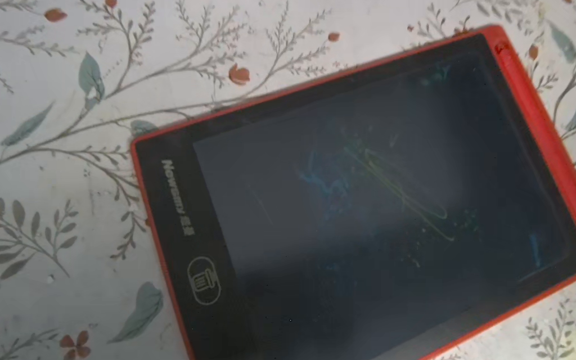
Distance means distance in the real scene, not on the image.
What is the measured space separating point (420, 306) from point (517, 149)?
10.1 cm

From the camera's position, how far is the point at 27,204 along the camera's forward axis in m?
0.182

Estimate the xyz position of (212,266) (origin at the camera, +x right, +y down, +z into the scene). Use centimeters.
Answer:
(-3.4, 3.8, 17.9)

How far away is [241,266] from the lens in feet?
0.591

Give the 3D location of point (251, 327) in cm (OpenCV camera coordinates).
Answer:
(-1.6, 6.3, 17.4)

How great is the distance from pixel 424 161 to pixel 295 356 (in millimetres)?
113

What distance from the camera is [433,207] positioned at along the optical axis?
19.4cm

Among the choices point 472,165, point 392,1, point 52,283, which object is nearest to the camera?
point 52,283

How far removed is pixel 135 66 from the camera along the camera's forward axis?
0.202m

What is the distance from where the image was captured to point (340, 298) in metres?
0.180

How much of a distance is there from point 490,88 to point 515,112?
2.0 cm

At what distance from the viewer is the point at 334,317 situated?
17.7 centimetres

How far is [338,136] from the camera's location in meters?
0.198

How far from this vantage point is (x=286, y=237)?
0.185 meters

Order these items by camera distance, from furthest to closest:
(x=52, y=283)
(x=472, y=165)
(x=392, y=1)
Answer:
1. (x=392, y=1)
2. (x=472, y=165)
3. (x=52, y=283)

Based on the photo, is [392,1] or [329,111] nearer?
[329,111]

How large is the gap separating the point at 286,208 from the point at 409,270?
0.068 metres

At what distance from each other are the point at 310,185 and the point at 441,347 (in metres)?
0.097

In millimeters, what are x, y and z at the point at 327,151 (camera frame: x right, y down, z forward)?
(21, -14, 196)

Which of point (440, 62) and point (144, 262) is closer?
point (144, 262)

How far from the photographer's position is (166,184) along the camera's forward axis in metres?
0.185

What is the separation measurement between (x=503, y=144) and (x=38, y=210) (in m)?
0.238

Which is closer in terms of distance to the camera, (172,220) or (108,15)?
(172,220)
